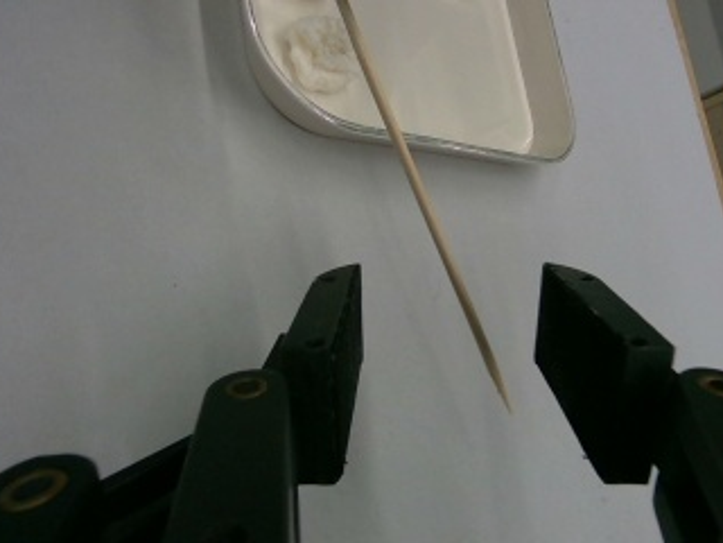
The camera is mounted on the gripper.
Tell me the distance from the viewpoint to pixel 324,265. 0.145 metres.
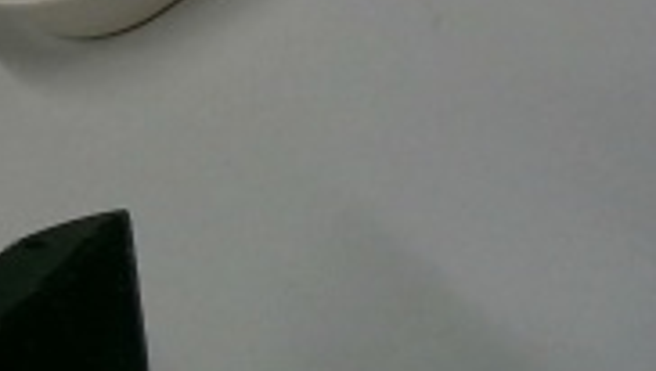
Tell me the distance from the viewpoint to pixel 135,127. 0.168 metres.
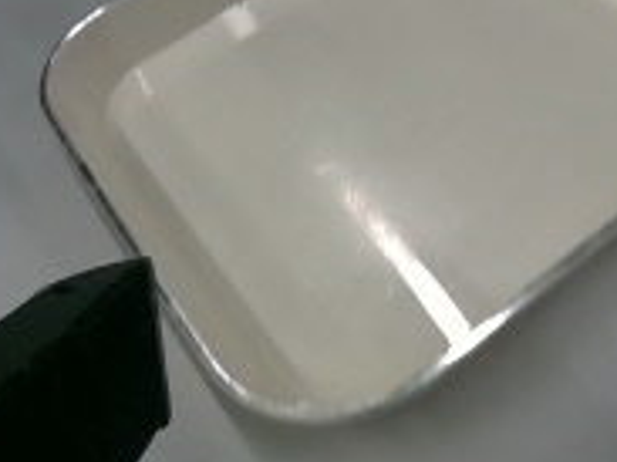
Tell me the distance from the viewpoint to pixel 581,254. 0.137 metres.
